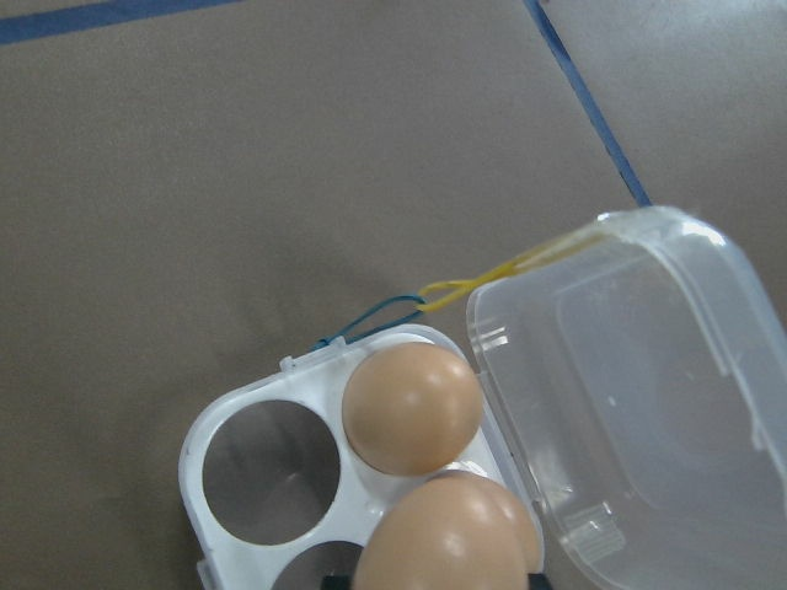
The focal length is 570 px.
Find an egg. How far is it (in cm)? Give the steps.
Position in the image: (416, 439)
Edge pixels: (342, 409), (481, 409)
Span in pixels = 481 − 342 = 139 px
True span ≈ 4.6 cm
Distance = focal length × true span ÷ span in pixels = 570 × 4.6 ÷ 139 = 18.9 cm
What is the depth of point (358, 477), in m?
0.191
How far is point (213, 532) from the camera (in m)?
0.178
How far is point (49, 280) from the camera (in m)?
0.193
